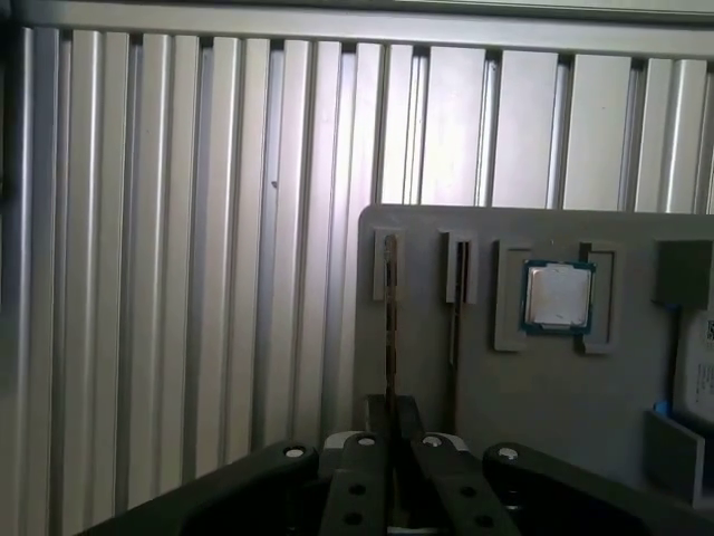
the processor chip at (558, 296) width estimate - 0.036m
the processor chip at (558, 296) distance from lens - 0.226m
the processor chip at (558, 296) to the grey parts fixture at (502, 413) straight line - 0.071m
